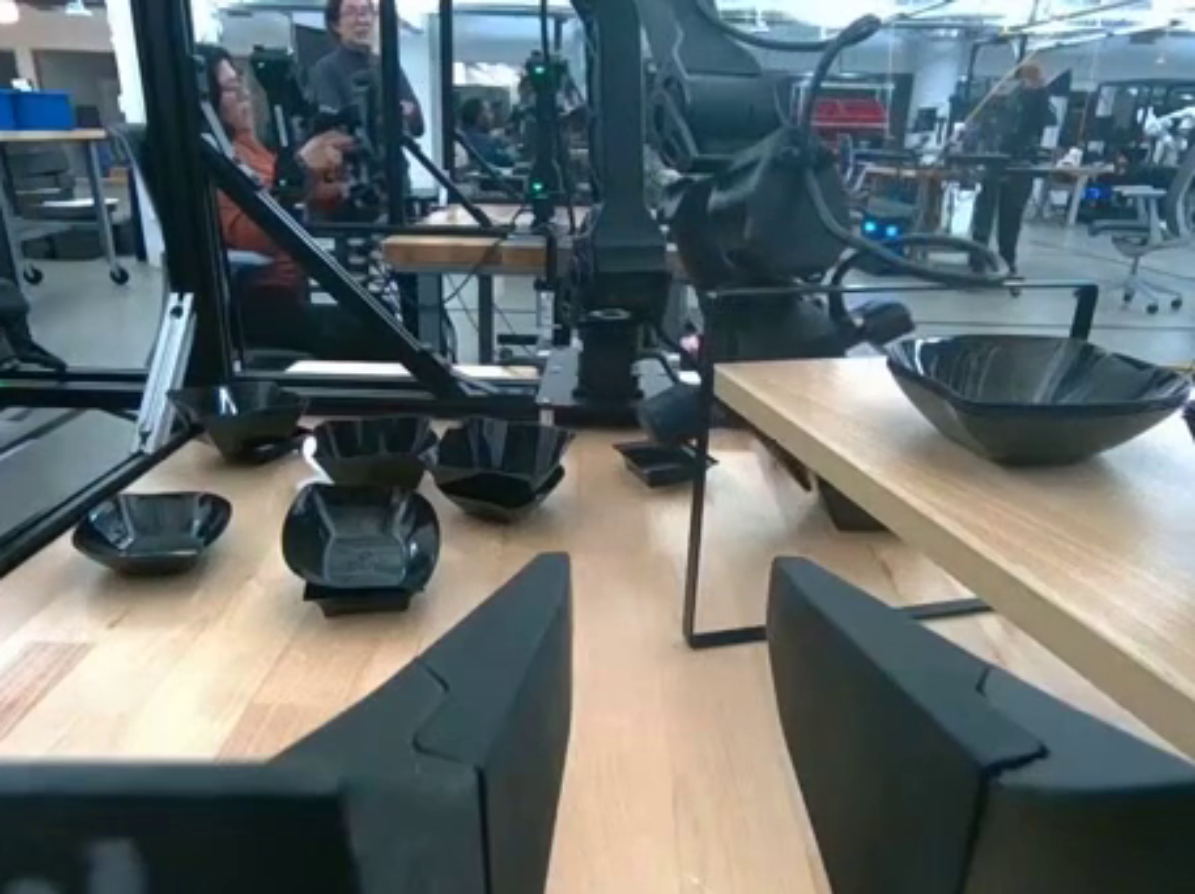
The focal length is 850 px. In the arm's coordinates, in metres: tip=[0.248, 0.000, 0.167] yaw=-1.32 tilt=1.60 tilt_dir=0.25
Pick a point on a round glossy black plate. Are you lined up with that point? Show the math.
Round glossy black plate: at (359, 537)
Spot straight below the gripper: below the image
Offset right in the image ≈ -0.145 m
Offset up in the image ≈ 0.382 m
Image right, in the arm's axes = (cos(yaw), sin(yaw)) = (cos(-1.32), sin(-1.32)) = (0.248, -0.969)
Image up, in the arm's axes = (-sin(yaw), cos(yaw)) = (0.969, 0.248)
Move = offset right · image right + offset up · image up = -0.145 · (0.248, -0.969) + 0.382 · (0.969, 0.248) = (0.334, 0.235) m
New position = tip + move = (0.248, 0.000) + (0.334, 0.235) = (0.582, 0.235) m
Length of the move = √(0.334² + 0.235²) = 0.408 m
Lined up (within 0.02 m)? 0.408 ≥ 0.02, so no
